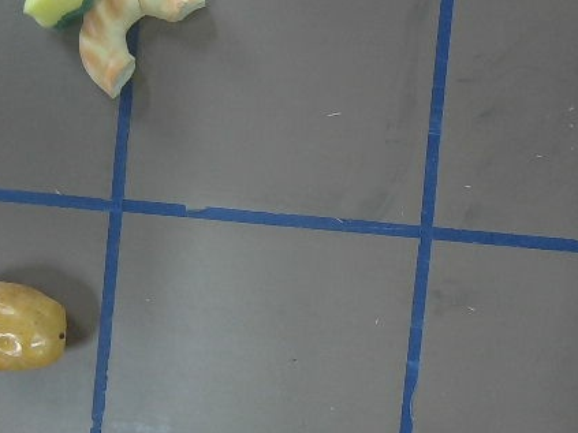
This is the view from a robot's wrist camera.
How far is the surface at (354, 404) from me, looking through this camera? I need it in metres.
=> 0.492 m
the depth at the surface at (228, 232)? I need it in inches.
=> 19.9 in
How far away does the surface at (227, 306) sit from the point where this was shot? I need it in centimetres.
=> 50.5 cm
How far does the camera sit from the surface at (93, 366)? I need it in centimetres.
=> 51.6 cm
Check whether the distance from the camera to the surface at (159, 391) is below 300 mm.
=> nope
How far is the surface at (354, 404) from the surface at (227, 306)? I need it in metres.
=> 0.127 m
